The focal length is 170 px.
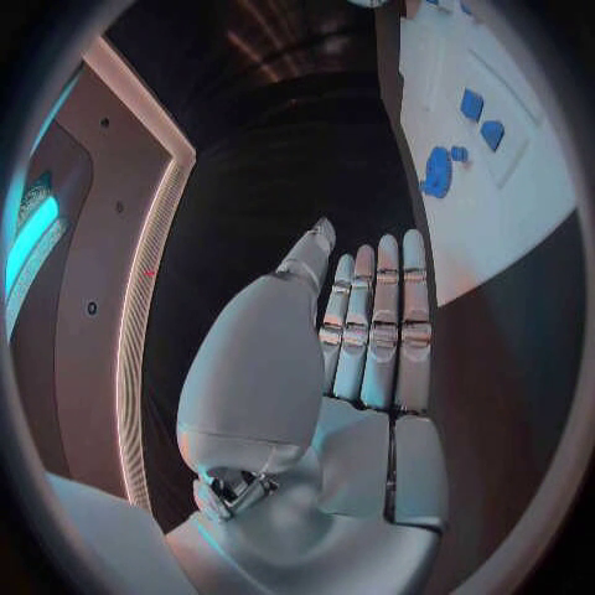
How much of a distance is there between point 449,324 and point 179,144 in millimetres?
2399

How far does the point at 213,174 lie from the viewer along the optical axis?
1220 millimetres

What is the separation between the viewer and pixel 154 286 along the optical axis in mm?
1202

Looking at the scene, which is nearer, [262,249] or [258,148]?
[262,249]

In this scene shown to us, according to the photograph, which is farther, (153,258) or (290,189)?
(153,258)

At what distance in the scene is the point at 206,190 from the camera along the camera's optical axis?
1.194 m

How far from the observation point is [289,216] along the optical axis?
0.841 meters

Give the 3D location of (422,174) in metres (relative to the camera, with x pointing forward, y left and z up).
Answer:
(0.232, -0.229, 0.183)

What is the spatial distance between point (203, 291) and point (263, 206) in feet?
1.788

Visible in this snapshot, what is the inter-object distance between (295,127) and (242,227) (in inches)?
30.19

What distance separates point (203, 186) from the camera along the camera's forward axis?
1.227 metres

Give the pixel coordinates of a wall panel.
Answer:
(130, 309)

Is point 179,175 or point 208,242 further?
point 179,175

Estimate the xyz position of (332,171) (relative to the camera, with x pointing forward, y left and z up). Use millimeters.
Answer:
(819, -185, 550)

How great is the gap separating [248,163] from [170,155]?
113.3 cm

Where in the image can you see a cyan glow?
(29, 242)

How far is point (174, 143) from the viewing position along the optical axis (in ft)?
4.161

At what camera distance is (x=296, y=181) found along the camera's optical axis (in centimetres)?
88.4

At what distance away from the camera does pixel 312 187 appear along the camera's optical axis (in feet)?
2.753
